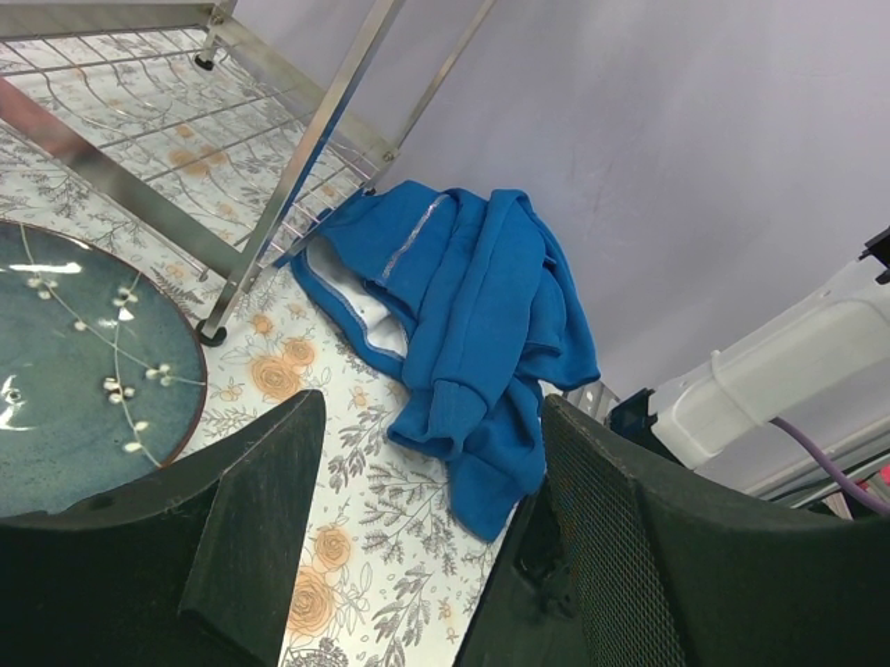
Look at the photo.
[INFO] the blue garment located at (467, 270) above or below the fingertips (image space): above
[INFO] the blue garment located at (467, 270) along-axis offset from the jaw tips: 34.3 cm
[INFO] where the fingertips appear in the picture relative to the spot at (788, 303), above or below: below
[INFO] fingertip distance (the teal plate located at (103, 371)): 28.3 cm
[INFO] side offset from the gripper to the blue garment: 3.5 cm to the right
